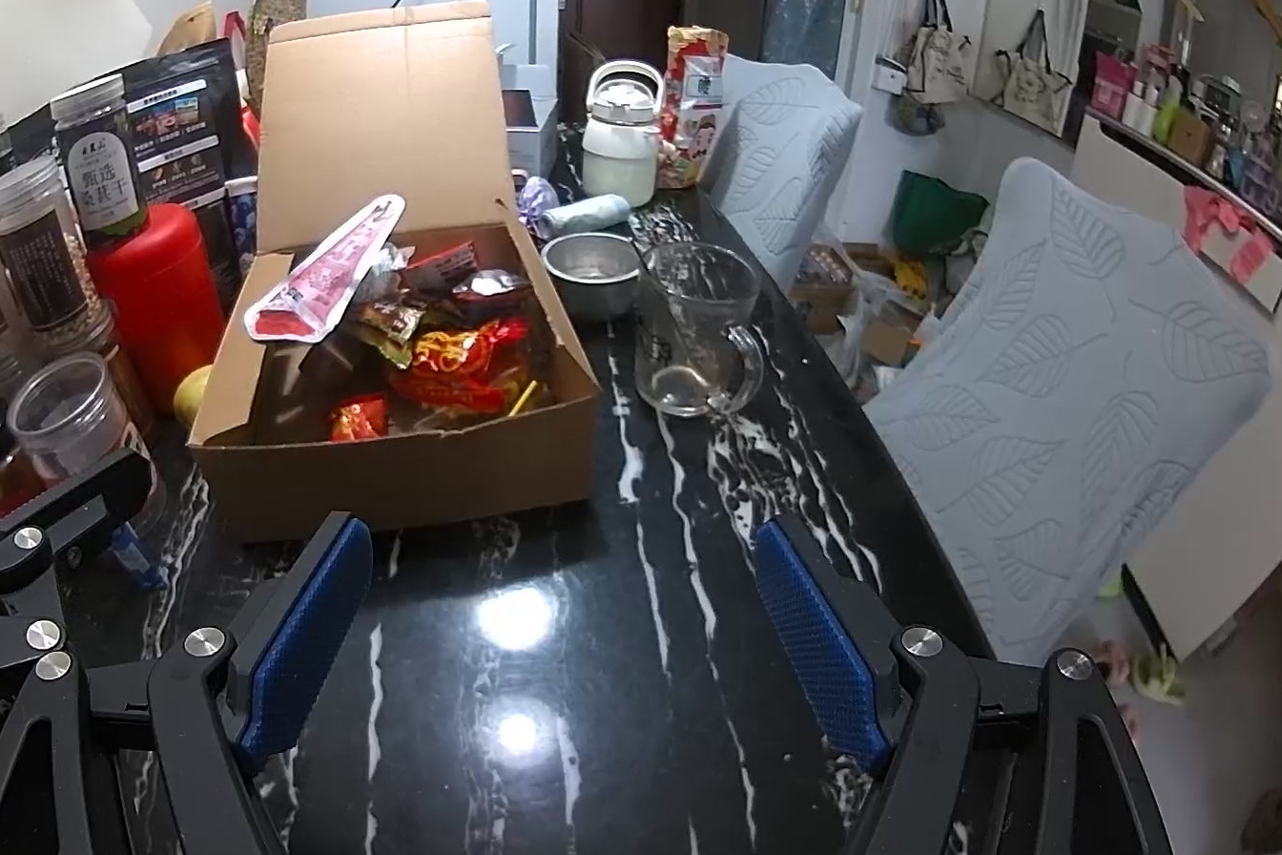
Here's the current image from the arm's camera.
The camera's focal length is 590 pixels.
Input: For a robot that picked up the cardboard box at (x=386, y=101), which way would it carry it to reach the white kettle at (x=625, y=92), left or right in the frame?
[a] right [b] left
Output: a
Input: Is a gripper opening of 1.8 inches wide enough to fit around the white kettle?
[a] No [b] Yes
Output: a
